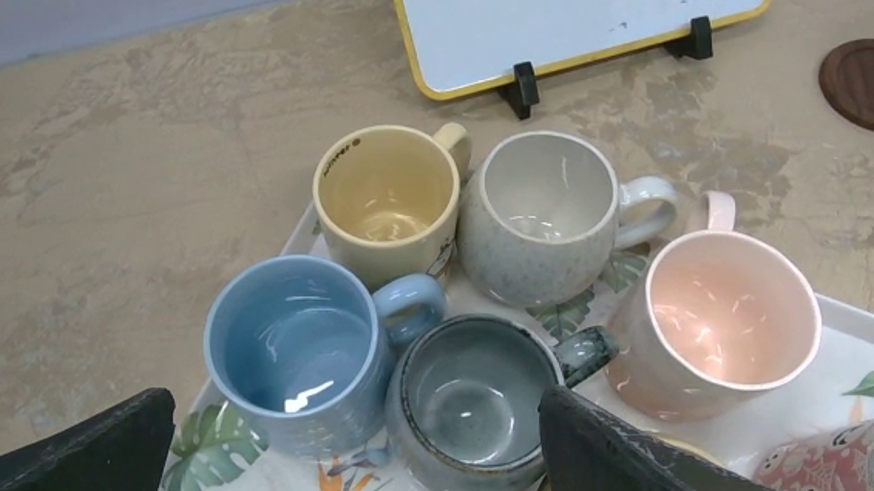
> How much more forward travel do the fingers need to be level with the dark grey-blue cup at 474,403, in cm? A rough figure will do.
roughly 12cm
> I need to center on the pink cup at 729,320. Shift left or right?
right
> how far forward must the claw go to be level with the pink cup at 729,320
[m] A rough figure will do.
roughly 0.14m
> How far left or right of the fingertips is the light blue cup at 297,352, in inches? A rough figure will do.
2in left
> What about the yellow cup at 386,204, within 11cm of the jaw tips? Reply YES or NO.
NO
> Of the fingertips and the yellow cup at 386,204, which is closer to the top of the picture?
the yellow cup at 386,204
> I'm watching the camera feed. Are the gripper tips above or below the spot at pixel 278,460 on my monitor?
above
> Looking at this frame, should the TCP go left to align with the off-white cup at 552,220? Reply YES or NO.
NO
